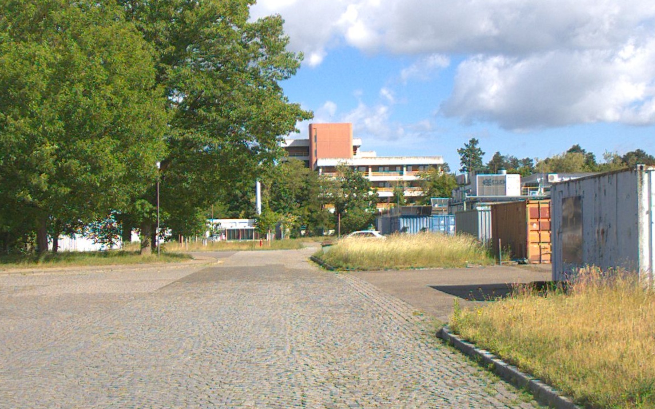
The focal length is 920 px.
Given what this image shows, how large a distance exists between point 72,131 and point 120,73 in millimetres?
3400

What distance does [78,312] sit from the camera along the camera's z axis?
1844cm

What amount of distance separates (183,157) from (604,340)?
4399cm

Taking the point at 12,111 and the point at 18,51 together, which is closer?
the point at 18,51

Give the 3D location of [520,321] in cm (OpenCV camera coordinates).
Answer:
(269, 156, 1296)

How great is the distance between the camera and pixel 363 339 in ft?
45.5

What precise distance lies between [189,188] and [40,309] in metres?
33.9

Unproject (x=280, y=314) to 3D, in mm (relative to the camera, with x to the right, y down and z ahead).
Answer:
(-903, 2010, 17590)

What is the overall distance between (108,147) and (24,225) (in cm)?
1165

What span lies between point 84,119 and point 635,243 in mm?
26423

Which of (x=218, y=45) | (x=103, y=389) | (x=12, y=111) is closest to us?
(x=103, y=389)

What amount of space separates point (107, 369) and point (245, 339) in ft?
10.3

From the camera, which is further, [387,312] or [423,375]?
[387,312]

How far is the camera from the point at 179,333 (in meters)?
14.3

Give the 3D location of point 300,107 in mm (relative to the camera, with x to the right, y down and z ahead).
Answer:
(-1654, -5696, 56688)

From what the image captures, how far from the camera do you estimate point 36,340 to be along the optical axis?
539 inches

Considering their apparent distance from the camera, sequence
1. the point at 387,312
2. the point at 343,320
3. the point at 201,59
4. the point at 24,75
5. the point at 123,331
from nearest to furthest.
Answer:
the point at 123,331, the point at 343,320, the point at 387,312, the point at 24,75, the point at 201,59

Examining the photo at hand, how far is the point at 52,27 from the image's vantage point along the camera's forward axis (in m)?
39.3

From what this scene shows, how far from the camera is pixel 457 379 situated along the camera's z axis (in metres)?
10.2

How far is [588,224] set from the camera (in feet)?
70.2

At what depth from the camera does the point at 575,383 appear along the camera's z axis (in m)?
8.62

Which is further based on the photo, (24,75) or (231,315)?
(24,75)

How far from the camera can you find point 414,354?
12.1 meters
